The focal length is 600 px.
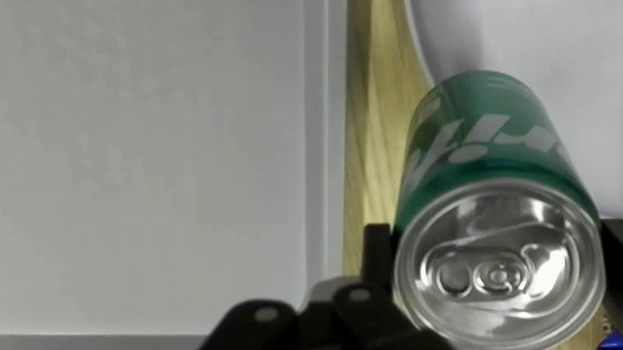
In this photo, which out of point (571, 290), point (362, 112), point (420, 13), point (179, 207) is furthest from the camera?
point (179, 207)

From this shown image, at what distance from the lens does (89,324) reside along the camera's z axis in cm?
34.5

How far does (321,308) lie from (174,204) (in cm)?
20.1

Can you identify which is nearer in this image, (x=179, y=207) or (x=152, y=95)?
(x=152, y=95)

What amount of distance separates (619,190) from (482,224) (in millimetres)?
180

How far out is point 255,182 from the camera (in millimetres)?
303

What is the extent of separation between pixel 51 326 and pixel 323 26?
8.92 inches

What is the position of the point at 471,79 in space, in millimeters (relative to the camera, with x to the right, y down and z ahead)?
(58, -34, 210)

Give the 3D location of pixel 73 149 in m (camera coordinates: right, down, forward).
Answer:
(-0.112, -0.012, 0.302)

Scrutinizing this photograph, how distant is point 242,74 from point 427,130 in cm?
11.9

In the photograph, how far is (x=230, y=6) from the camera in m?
0.269

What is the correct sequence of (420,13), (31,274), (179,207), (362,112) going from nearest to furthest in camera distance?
1. (420,13)
2. (362,112)
3. (179,207)
4. (31,274)

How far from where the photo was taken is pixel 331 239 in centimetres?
29.6

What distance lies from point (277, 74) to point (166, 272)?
125 mm

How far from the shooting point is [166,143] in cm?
29.7

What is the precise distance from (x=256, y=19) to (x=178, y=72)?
0.144 ft

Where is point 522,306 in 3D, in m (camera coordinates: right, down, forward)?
(0.054, 0.034, 0.146)

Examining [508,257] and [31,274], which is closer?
[508,257]

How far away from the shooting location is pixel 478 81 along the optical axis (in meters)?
0.207

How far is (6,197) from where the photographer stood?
1.034 feet

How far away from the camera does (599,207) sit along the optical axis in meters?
0.286

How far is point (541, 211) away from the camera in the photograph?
140 mm

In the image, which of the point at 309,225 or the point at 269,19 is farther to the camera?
the point at 309,225
